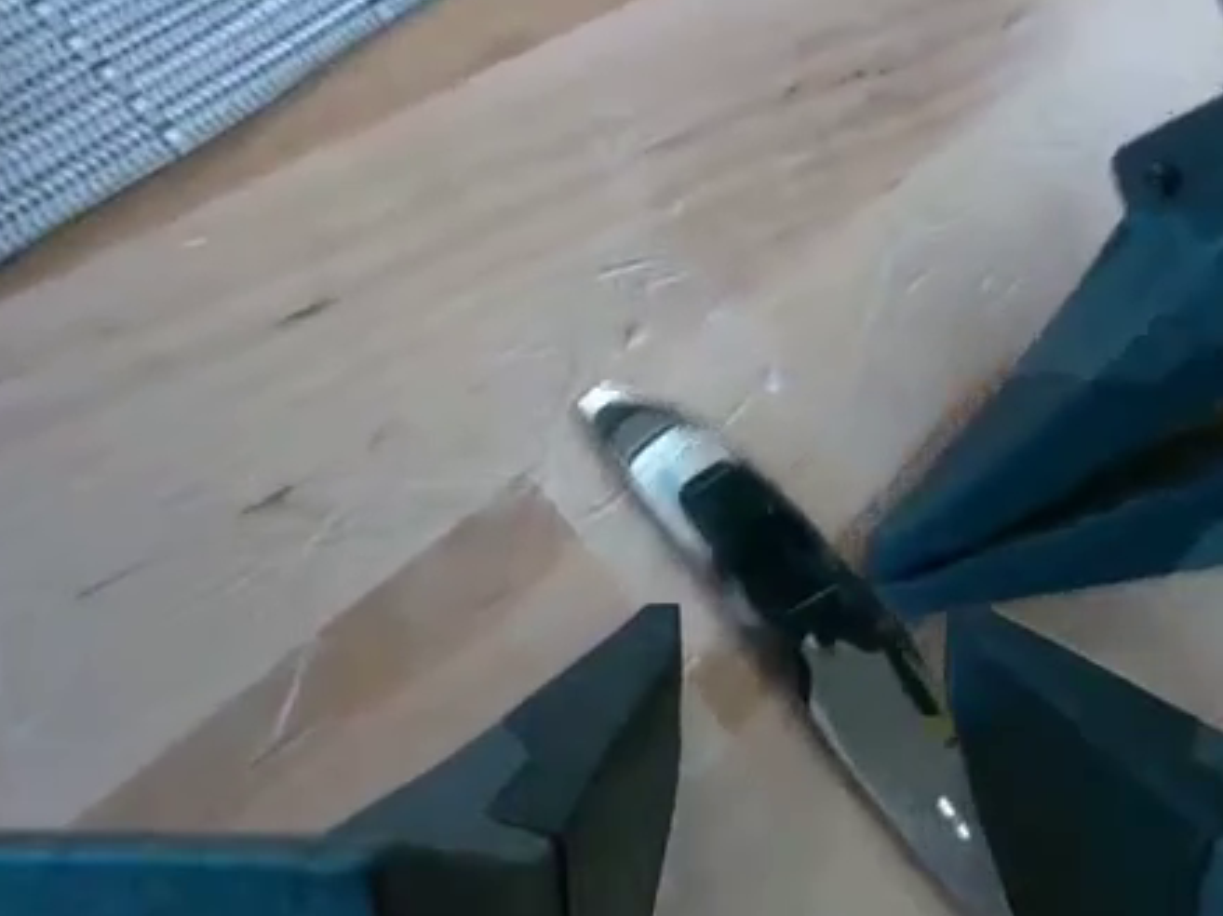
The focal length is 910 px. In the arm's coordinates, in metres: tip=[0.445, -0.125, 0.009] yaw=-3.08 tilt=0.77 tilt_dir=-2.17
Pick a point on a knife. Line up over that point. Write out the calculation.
Knife: at (839, 643)
Going straight down, the gripper lands at: (764, 651)
Gap right in the picture ≈ 0.009 m
Gap up in the picture ≈ 0.000 m
Picture right, in the arm's axes = (cos(yaw), sin(yaw)) = (cos(-3.08), sin(-3.08)) = (-0.998, -0.062)
Picture up, in the arm's axes = (-sin(yaw), cos(yaw)) = (0.062, -0.998)
Move = gap right × picture right + gap up × picture up = 0.009 × (-0.998, -0.062) + 0.000 × (0.062, -0.998) = (-0.009, -0.001) m
Target = tip + move = (0.445, -0.125) + (-0.009, -0.001) = (0.436, -0.126) m
Distance to move = √((-0.009)² + (-0.001)²) = 0.009 m
Lined up to begin with (within 0.02 m)? 0.009 < 0.02, so yes
